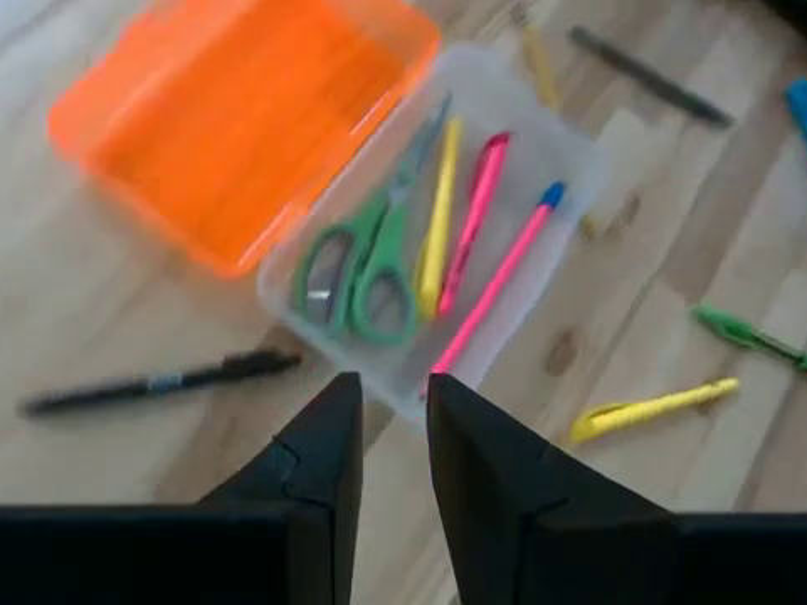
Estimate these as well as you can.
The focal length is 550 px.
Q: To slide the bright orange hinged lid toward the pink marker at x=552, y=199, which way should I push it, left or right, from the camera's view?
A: Right.
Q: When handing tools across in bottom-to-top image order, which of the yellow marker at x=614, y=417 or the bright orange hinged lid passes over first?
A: The yellow marker.
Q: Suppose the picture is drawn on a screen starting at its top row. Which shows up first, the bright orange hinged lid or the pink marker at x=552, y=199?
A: The bright orange hinged lid.
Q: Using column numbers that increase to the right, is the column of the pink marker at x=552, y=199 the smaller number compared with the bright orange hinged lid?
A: No.
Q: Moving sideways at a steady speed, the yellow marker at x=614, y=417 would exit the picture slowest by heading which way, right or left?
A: Left.
